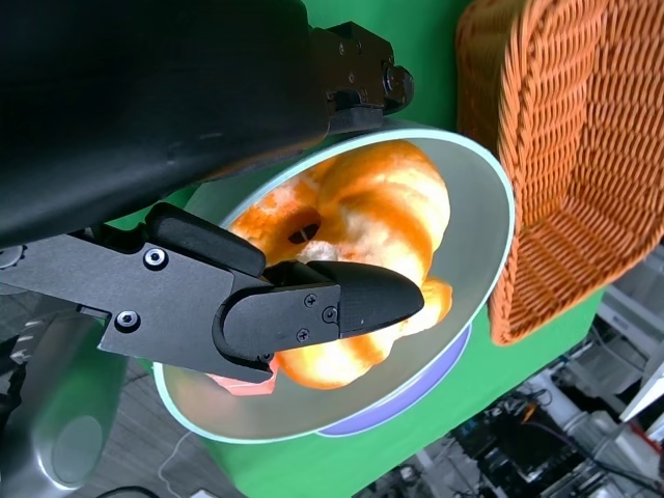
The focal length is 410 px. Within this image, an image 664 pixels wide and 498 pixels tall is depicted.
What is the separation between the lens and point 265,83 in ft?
0.282

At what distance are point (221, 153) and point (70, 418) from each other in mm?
394

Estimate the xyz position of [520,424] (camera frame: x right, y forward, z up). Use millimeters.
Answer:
(1063, 2372, -1024)

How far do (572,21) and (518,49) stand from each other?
0.134 meters

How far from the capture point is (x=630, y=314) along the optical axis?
1.141 meters

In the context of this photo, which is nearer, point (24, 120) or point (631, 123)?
point (24, 120)

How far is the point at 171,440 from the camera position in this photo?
1467 millimetres

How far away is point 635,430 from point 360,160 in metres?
2.672

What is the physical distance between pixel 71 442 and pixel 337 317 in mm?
369

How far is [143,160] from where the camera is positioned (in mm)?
67

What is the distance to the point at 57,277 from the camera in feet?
0.274

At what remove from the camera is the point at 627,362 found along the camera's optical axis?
277.0 centimetres

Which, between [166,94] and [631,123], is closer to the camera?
[166,94]

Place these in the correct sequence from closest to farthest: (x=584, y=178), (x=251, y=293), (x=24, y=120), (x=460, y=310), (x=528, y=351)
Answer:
1. (x=24, y=120)
2. (x=251, y=293)
3. (x=460, y=310)
4. (x=584, y=178)
5. (x=528, y=351)

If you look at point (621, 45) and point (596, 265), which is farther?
point (596, 265)

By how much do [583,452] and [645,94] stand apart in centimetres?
246.9

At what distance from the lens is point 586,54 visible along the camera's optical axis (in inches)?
11.56

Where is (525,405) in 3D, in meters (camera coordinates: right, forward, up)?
(1.101, 2.390, -0.915)

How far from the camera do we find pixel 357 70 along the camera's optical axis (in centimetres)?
13.8

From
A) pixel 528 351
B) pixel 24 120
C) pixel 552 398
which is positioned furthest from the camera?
pixel 552 398

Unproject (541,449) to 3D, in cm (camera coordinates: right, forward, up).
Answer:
(114.8, 229.2, -113.4)

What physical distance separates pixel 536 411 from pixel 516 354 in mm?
2115

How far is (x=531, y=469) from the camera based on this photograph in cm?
226.0
